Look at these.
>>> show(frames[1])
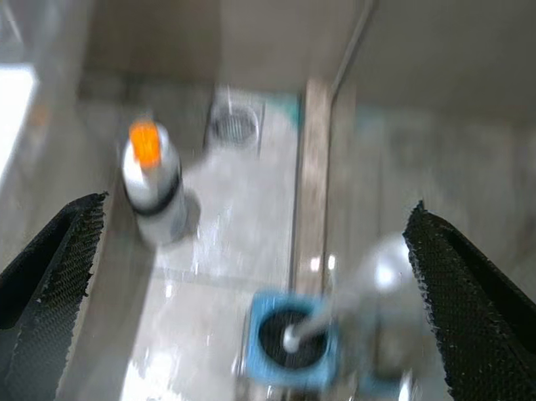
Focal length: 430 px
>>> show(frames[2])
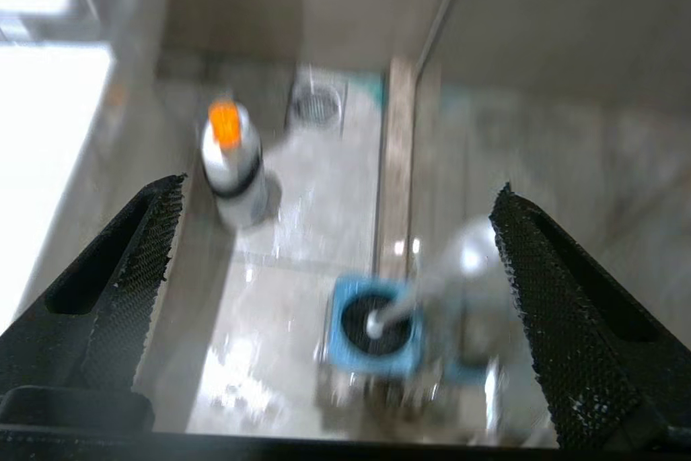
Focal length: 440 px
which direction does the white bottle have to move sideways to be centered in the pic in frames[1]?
right
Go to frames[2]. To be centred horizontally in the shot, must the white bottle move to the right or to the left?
right
